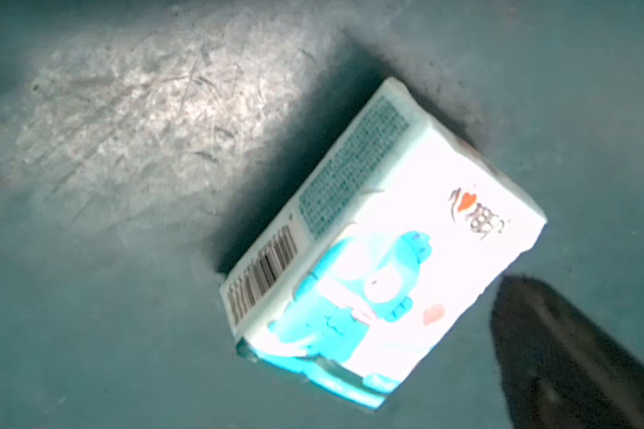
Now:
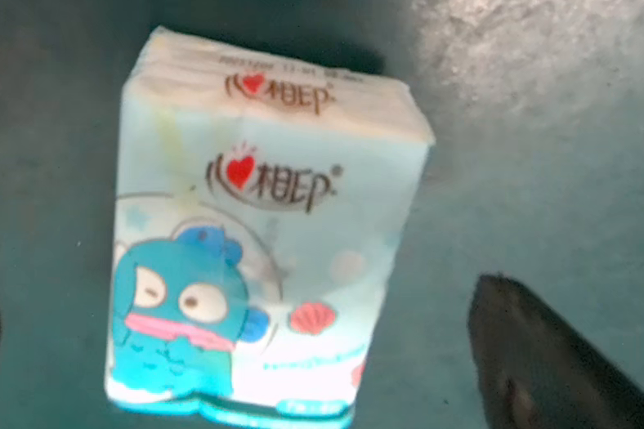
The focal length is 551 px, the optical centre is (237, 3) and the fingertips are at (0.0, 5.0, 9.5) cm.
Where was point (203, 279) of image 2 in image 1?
[395, 268]
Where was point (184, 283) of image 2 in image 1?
[379, 267]
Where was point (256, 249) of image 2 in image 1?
[437, 256]
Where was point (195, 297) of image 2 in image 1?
[379, 280]
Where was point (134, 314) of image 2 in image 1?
[329, 281]
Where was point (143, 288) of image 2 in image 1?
[357, 264]
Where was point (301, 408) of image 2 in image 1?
[377, 382]
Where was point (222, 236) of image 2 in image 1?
[426, 241]
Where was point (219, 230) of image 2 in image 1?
[427, 236]
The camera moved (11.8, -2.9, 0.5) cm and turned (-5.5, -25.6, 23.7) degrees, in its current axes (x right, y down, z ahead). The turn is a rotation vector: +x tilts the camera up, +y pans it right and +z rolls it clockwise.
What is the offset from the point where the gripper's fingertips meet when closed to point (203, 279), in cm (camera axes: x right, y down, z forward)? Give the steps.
In image 1: (395, 268)
Lens distortion: small
Corrected for the turn = (395, 268) rotated by (5.5, 25.6, -23.7) degrees = (829, 113)
Parallax in x = 829 - 203 = 626 px
Pixels from centre = 829 - 237 = 592 px
Depth = (focal length × move right - pixels from centre × move ahead) / parallax = (551 × 11.8 - 592 × 0.5) / 626 = (6501.8 - 296) / 626 = 6205.8 / 626 = 9.9 cm
Right of the camera ≈ -0.6 cm
Down from the camera ≈ 4.7 cm
From the fingertips = (right, down, depth) - fingertips = (-0.6, 4.7, 9.9) - (0.0, 5.0, 9.5) = (-0.6, -0.3, 0.4) cm
Would the fingertips close on that exact spot? maybe
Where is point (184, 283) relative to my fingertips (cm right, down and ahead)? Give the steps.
In image 1: (379, 267)
Lens distortion: small
Corrected for the turn = (379, 267) rotated by (5.5, 25.6, -23.7) degrees = (803, 117)
Parallax in x = 803 - 184 = 619 px
Pixels from centre = 803 - 237 = 566 px
Depth = (focal length × move right - pixels from centre × move ahead) / parallax = (551 × 11.8 - 566 × 0.5) / 619 = (6501.8 - 283) / 619 = 6218.8 / 619 = 10.0 cm
Right of the camera ≈ -1.0 cm
Down from the camera ≈ 4.8 cm
From the fingertips = (right, down, depth) - fingertips = (-1.0, 4.8, 10.0) - (0.0, 5.0, 9.5) = (-1.0, -0.2, 0.5) cm
Would the fingertips close on that exact spot? maybe
